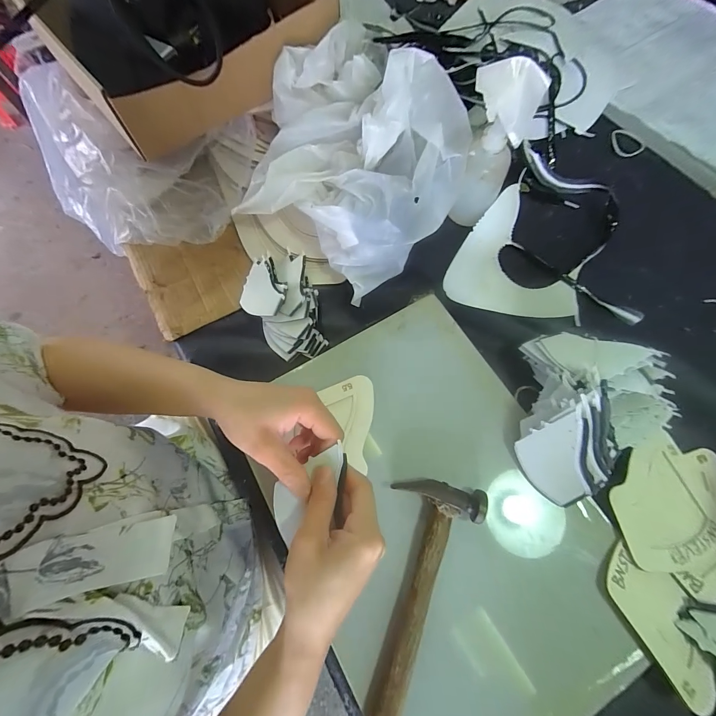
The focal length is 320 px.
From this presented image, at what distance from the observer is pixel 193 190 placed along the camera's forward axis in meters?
0.492

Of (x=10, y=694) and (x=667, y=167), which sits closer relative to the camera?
(x=10, y=694)

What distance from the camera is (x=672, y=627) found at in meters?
0.289

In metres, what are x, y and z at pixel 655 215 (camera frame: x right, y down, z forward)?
(0.435, -0.208, 0.471)

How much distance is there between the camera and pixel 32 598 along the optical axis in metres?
0.152

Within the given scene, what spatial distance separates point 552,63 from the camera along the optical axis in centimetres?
52.0

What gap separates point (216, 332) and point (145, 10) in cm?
41.2

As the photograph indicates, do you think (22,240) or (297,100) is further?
(22,240)

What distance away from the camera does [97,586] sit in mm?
170

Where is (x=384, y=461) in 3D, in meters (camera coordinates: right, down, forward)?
(0.029, 0.113, 0.351)

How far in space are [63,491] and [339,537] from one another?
174 millimetres

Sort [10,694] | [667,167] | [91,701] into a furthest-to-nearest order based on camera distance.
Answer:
[667,167] > [91,701] > [10,694]

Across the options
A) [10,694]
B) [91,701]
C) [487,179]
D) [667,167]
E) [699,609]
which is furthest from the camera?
[667,167]

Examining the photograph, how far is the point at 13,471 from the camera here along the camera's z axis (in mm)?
176

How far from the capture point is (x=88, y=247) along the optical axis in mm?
1374

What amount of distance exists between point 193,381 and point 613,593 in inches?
16.69

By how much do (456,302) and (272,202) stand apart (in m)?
0.270

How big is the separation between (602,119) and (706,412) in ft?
1.532

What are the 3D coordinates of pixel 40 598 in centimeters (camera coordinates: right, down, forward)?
(-15.0, 11.4, 15.3)

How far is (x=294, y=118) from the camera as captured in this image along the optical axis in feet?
1.362

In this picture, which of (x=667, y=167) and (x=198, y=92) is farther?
(x=667, y=167)

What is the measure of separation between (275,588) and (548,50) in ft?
2.988

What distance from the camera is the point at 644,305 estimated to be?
1.388 ft
